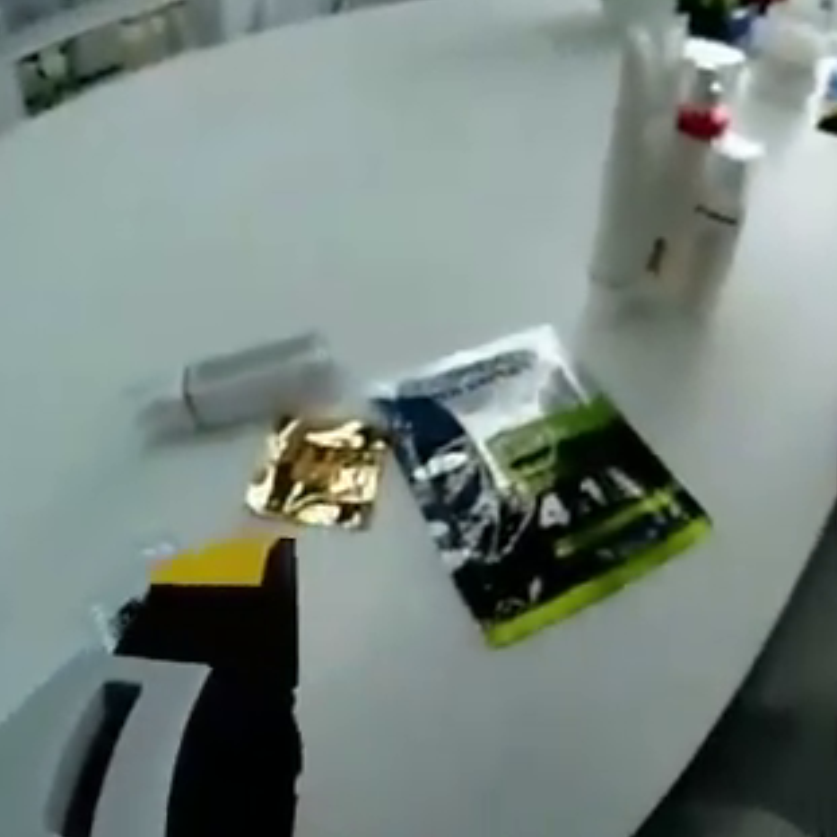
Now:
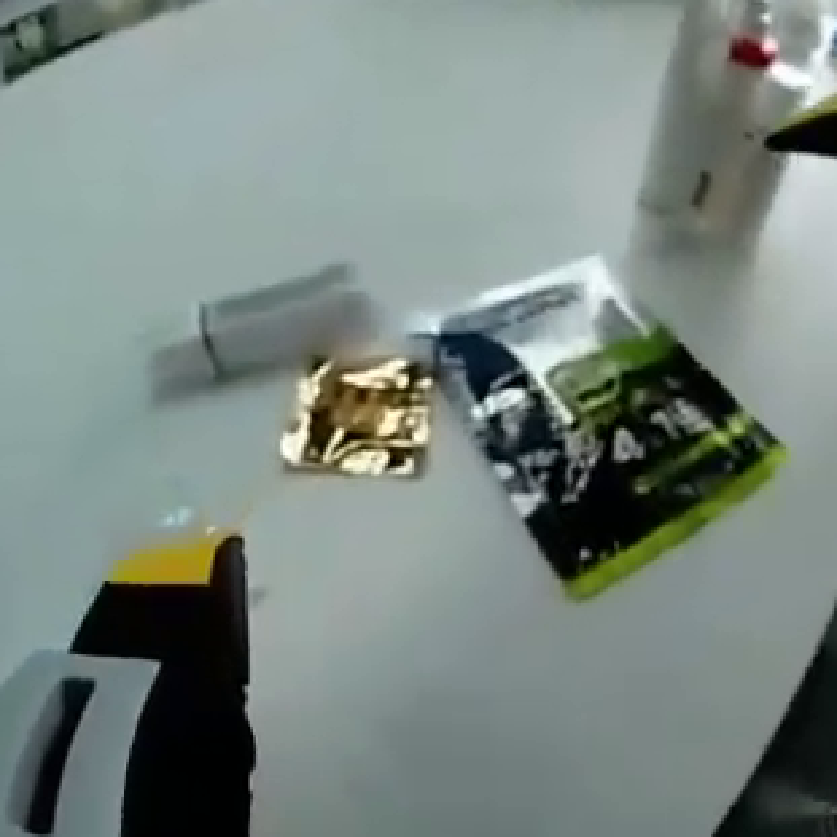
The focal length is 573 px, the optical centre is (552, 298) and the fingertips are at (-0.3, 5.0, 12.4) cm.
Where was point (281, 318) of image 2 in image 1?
[254, 380]
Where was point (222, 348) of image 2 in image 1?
[201, 406]
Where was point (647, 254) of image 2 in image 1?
[598, 324]
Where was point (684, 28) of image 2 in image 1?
[624, 105]
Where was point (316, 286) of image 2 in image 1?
[287, 353]
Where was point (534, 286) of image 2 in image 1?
[488, 354]
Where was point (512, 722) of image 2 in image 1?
[429, 750]
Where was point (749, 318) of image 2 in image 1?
[696, 386]
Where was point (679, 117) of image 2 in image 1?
[624, 192]
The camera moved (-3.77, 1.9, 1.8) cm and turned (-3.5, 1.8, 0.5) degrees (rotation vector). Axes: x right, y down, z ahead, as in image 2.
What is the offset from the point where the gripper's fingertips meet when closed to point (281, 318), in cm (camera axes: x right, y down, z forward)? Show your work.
Same point in image 1: (254, 380)
Lens distortion: too large to triangulate
Depth by eye ≈ 24.3 cm
Right of the camera ≈ -12.5 cm
Down from the camera ≈ 0.9 cm
From the fingertips = (right, down, depth) - fingertips = (-12.5, 0.9, 24.3) - (-0.3, 5.0, 12.4) = (-12.2, -4.1, 11.9) cm
Would closing now pinch that exact spot? no
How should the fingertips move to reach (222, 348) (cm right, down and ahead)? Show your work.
Same point in image 1: (201, 406)
Lens distortion: too large to triangulate
Depth by eye ≈ 23.3 cm
Right of the camera ≈ -15.4 cm
Down from the camera ≈ 2.3 cm
From the fingertips = (right, down, depth) - fingertips = (-15.4, 2.3, 23.3) - (-0.3, 5.0, 12.4) = (-15.1, -2.7, 10.9) cm
Would closing now pinch that exact spot? no
